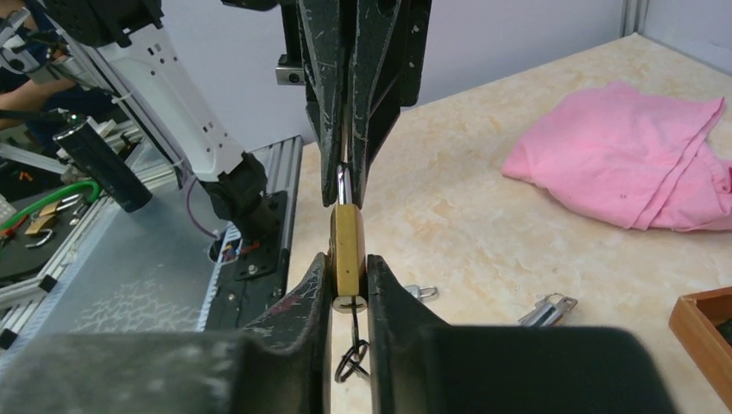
<question>Which one is farther, camera-wise: the spot at pixel (420, 38) or the spot at pixel (107, 155)?</question>
<answer>The spot at pixel (107, 155)</answer>
<question>Do you think the spot at pixel (629, 387) or the spot at pixel (295, 96) is closer to the camera?</question>
<answer>The spot at pixel (629, 387)</answer>
<question>Compare the depth of the spot at pixel (42, 350) and the spot at pixel (267, 97); which is closer to the camera?</question>
<answer>The spot at pixel (42, 350)</answer>
